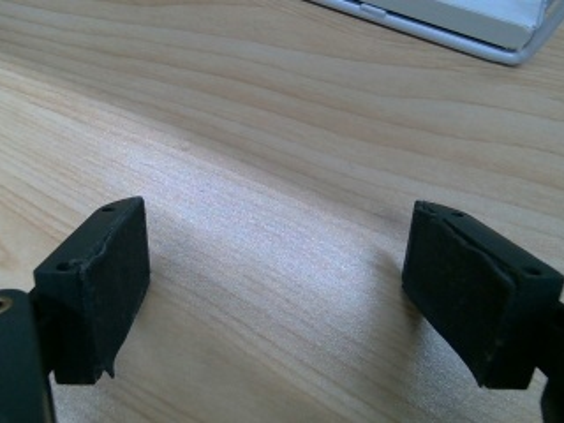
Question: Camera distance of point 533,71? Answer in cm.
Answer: Roughly 15.4 centimeters.

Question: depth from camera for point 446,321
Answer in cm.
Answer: Roughly 7.9 centimeters.

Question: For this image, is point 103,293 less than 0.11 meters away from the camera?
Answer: Yes.

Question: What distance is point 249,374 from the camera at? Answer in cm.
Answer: Roughly 9.3 centimeters.

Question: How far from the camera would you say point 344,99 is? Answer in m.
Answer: Roughly 0.139 meters.

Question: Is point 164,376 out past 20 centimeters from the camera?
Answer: No.

